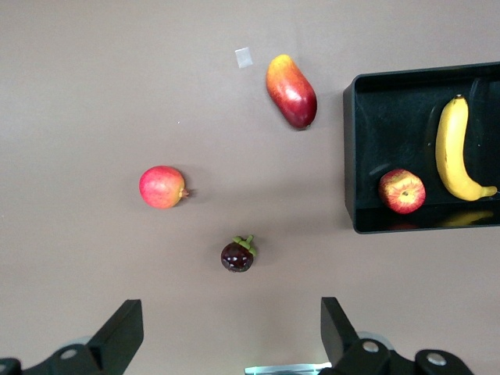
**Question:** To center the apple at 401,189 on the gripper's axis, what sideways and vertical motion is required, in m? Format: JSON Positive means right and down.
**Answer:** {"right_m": 0.257, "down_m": -0.035}

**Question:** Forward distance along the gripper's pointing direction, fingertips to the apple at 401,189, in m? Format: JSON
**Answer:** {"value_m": 0.338}

